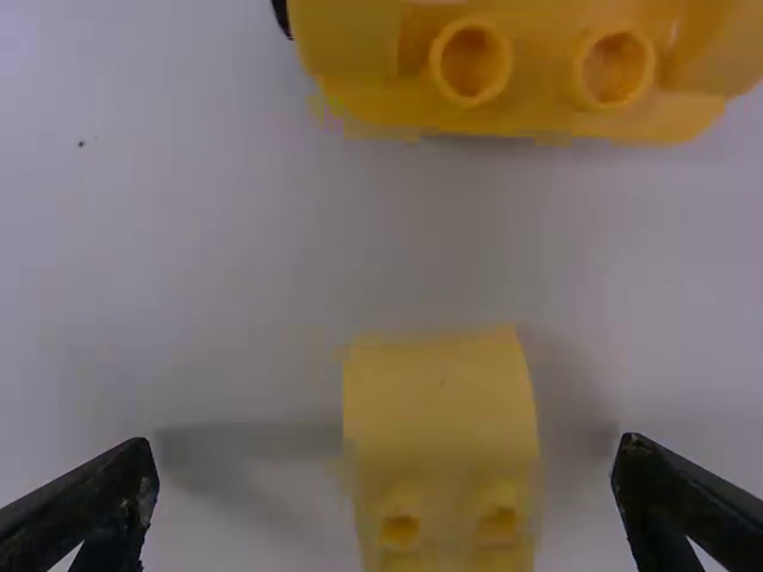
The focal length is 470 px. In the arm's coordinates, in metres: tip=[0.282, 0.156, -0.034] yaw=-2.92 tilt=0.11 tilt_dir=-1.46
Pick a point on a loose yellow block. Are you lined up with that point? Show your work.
Loose yellow block: pixel (440, 399)
Where the gripper would land: (386, 462)
Error right in the image: about 0.008 m
Error up in the image: about 0.024 m
Image right, in the arm's axes = (cos(yaw), sin(yaw)) = (cos(-2.92), sin(-2.92)) = (-0.976, -0.220)
Image up, in the arm's axes = (-sin(yaw), cos(yaw)) = (0.220, -0.976)
Move = error right * image right + error up * image up = 0.008 * (-0.976, -0.220) + 0.024 * (0.220, -0.976) = (-0.003, -0.025) m
Goal = tip + move = (0.282, 0.156) + (-0.003, -0.025) = (0.279, 0.131) m
Distance to move = sqrt((-0.003)^2 + (-0.025)^2) = 0.025 m
Lined up (within 0.02 m)? 0.025 >= 0.02, so no
